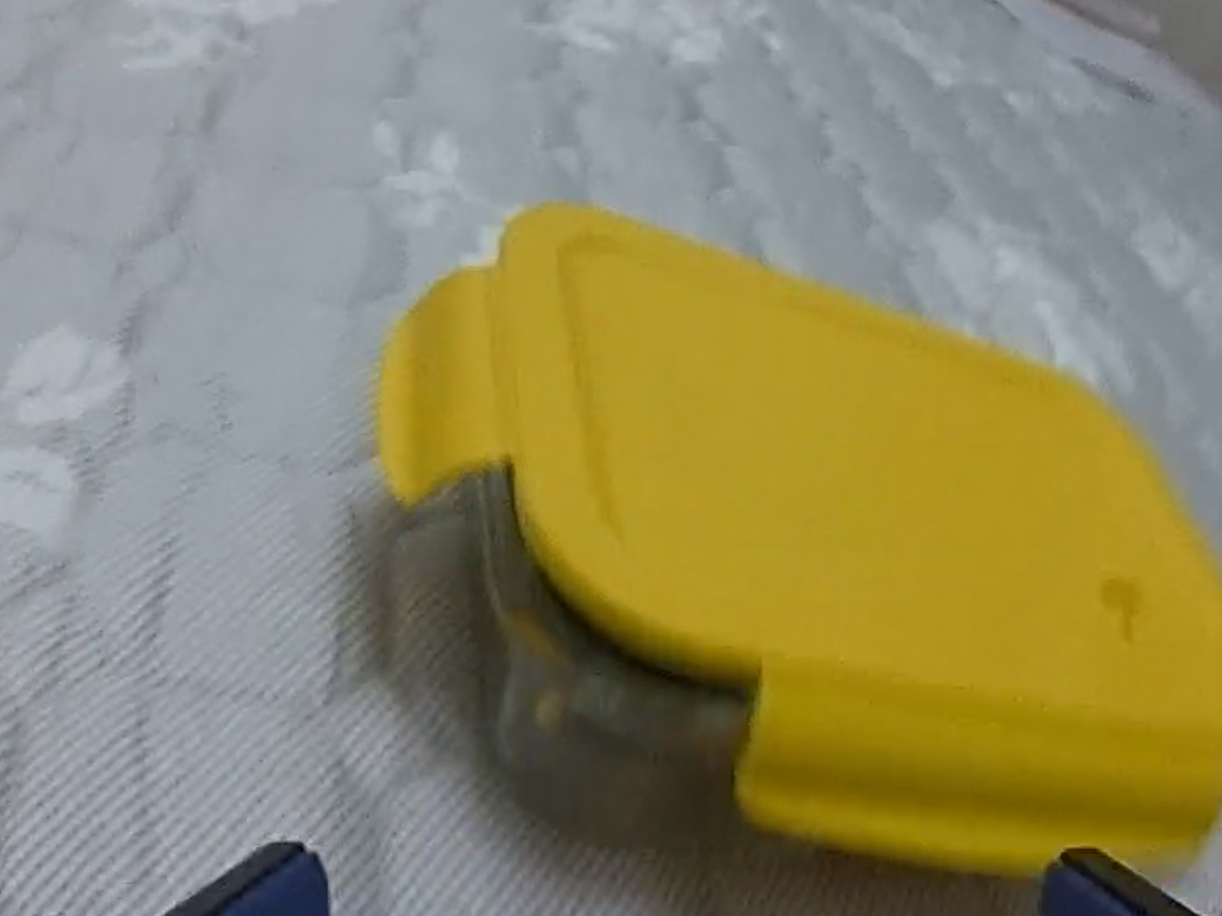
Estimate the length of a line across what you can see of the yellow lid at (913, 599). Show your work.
Actual span ≈ 19.4 cm
Edges: (507, 226), (1186, 849)
Span in pixels = √((1186 − 507)² + (849 − 226)²) = 922 px
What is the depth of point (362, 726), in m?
0.24
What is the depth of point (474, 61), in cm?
51.7
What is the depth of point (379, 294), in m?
0.35
